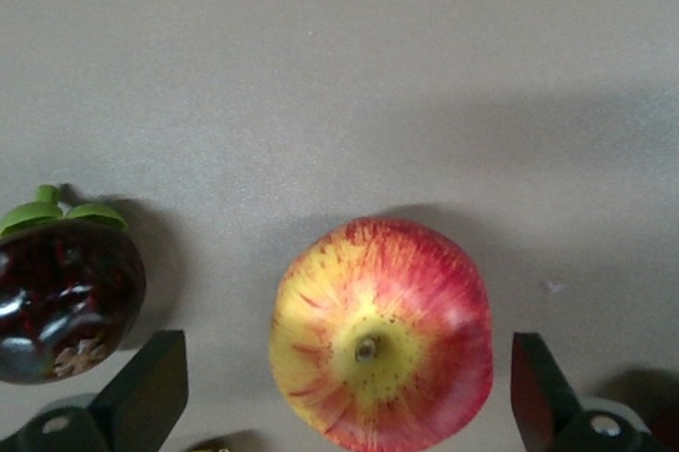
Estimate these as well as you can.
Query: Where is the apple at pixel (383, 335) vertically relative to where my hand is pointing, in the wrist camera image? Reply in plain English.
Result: Target offset 0.4 inches up.
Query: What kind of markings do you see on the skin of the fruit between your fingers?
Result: It has red streaks and small dark speckles over a yellow base.
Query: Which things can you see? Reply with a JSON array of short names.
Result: ["apple", "shiny dark purple fruit-like object with green leaves", "gripper fingers", "grey surface"]
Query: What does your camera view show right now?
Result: A red and yellow apple sits on a grey surface between my two dark gripper fingers, with a shiny dark purple fruit-like object with green leaves to the left.
